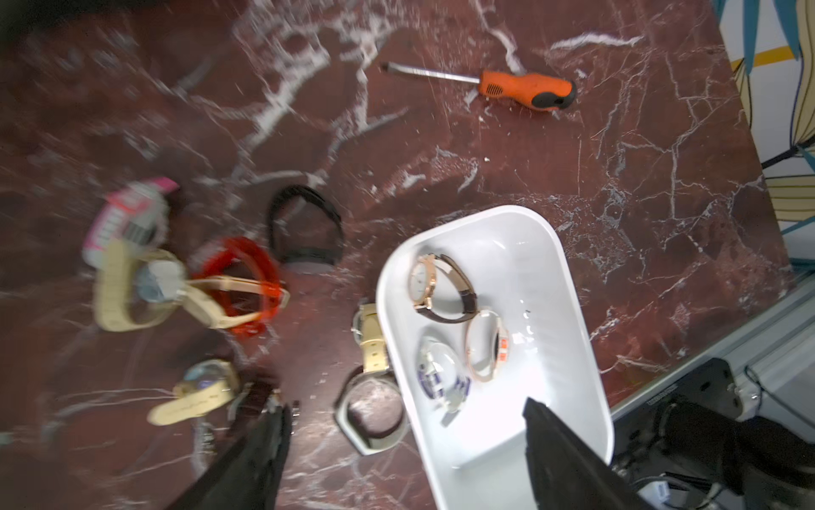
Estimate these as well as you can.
<question>What distance separates the orange-handled screwdriver from the camera? In cm, please. Tell me briefly.</question>
<answer>Roughly 28.6 centimetres.</answer>
<question>to point at the orange-handled screwdriver how must the gripper move in left right and up down
In cm, please. Tell me briefly.</question>
<answer>About 13.6 centimetres to the right and 9.4 centimetres up.</answer>
